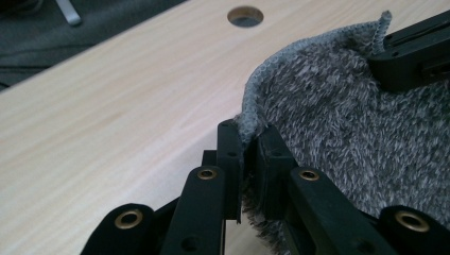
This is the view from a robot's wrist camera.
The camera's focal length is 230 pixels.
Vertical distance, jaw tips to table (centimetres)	10
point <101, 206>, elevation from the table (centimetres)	0
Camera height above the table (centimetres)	20
